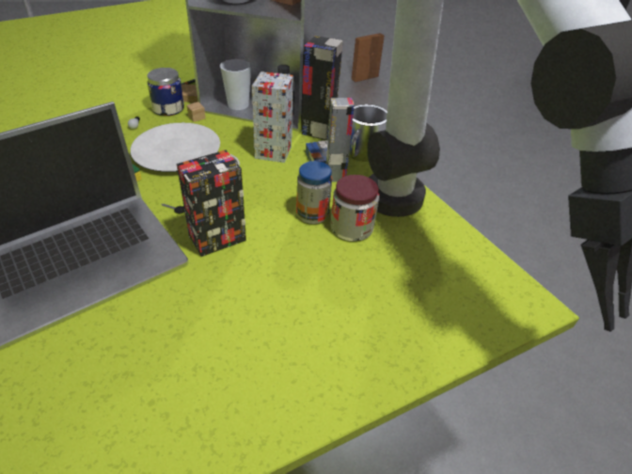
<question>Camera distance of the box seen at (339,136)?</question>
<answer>1.002 metres</answer>
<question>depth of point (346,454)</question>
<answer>1.329 metres</answer>
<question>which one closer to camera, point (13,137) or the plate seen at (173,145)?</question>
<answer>Point (13,137)</answer>
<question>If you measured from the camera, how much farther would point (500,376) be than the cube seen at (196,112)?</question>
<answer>0.308 metres</answer>
